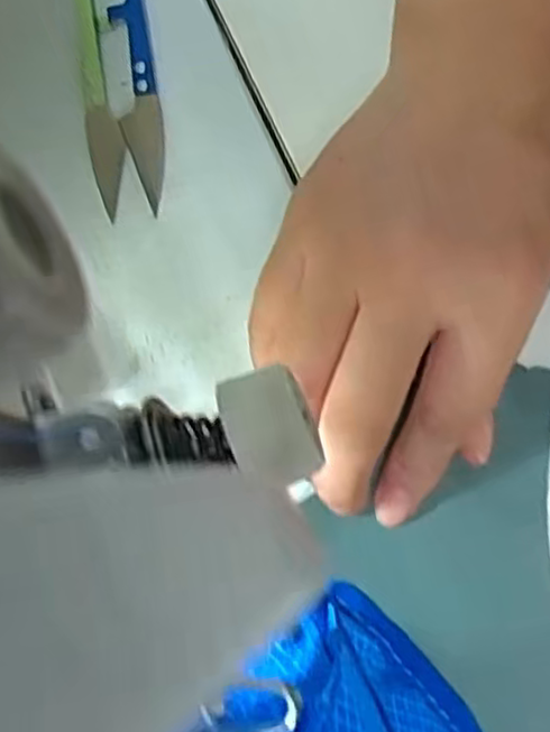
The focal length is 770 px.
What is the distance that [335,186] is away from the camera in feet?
0.668

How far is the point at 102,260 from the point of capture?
0.267 meters

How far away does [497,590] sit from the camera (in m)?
0.235

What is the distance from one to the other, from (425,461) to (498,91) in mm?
105

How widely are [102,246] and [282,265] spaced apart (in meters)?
0.083

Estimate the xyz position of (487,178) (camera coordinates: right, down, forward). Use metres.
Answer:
(0.054, -0.048, 0.190)

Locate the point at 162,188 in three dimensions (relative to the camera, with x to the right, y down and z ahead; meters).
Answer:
(-0.038, -0.062, 0.269)

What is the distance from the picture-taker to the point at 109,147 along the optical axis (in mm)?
274

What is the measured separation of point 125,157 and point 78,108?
24 millimetres

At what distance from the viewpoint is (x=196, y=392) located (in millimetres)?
257

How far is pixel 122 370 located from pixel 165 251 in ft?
0.139

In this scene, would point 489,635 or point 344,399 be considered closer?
point 344,399

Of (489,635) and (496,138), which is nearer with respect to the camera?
(496,138)

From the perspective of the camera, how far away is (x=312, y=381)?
202 millimetres

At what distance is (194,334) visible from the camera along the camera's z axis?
26.1cm

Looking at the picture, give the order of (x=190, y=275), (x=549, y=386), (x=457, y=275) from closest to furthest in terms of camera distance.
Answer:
(x=457, y=275) < (x=549, y=386) < (x=190, y=275)

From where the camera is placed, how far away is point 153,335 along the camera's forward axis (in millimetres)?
263

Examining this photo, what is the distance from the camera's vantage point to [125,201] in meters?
0.270

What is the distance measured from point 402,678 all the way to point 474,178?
0.141 metres

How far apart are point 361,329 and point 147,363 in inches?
3.68

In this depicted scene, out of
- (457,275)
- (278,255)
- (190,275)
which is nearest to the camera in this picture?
(457,275)

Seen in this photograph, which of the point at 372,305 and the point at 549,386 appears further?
the point at 549,386

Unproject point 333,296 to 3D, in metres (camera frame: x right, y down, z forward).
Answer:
(0.015, -0.018, 0.197)
